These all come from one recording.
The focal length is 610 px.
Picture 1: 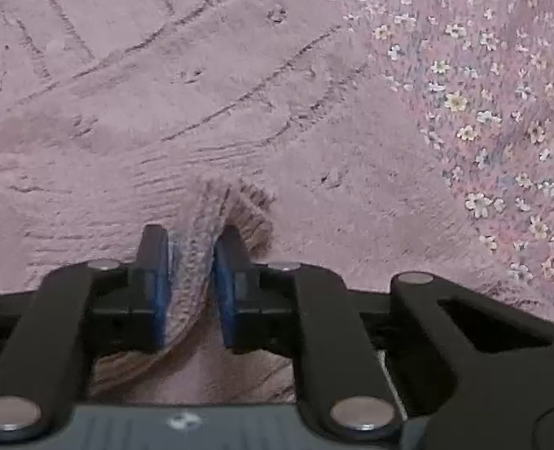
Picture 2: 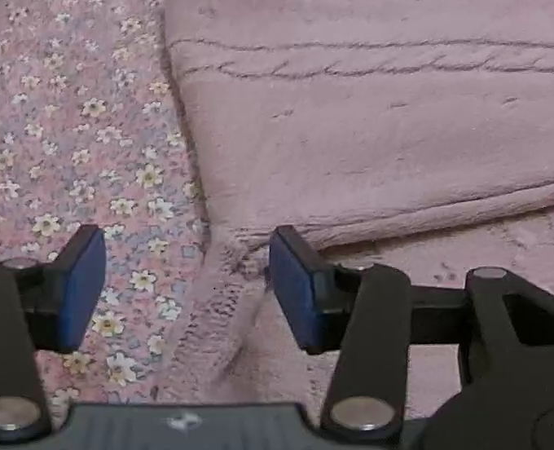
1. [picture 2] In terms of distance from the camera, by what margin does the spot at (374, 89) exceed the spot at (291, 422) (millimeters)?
About 190 millimetres further away.
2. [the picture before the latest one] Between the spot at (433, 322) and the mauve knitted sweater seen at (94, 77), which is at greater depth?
The mauve knitted sweater seen at (94, 77), I'd say.
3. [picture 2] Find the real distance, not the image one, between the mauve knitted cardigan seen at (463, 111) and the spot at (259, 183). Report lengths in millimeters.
It comes to 94 millimetres.
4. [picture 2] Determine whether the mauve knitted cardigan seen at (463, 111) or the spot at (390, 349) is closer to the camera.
That would be the spot at (390, 349).
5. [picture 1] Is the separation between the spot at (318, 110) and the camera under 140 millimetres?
No
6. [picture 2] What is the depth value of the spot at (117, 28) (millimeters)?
The spot at (117, 28) sits about 303 millimetres away.
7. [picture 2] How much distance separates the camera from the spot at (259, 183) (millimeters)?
The spot at (259, 183) sits about 223 millimetres away.
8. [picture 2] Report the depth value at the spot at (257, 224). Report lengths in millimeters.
209 millimetres from the camera.
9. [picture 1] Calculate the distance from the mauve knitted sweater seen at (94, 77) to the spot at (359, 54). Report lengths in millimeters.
It comes to 105 millimetres.
